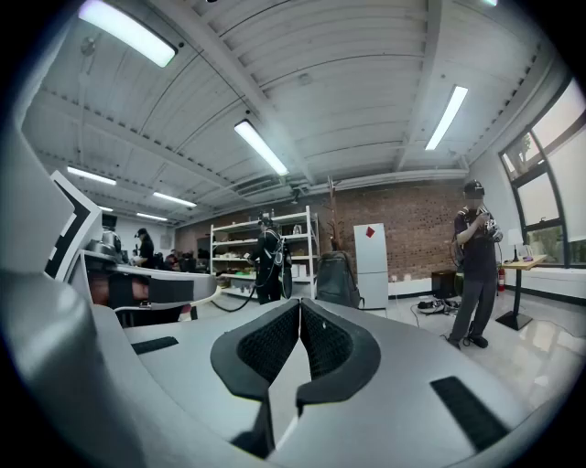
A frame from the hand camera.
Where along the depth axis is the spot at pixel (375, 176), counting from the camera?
236.6 centimeters, roughly.
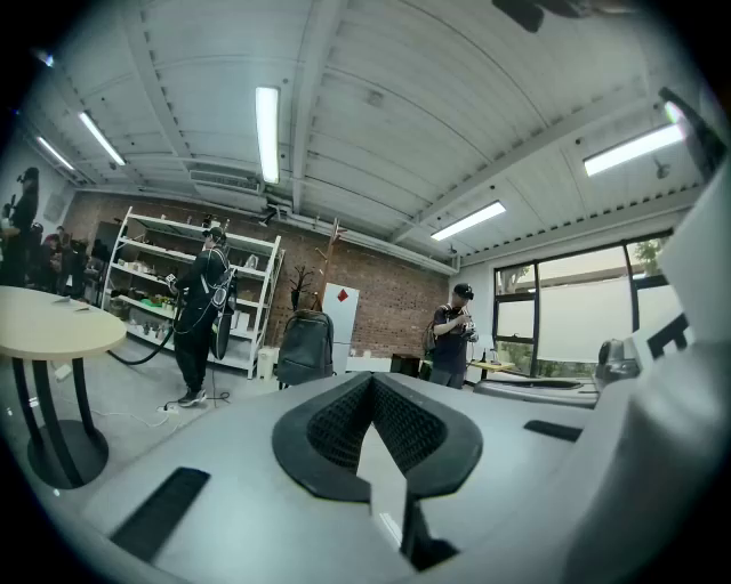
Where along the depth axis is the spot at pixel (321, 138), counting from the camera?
146.2 centimeters, roughly.
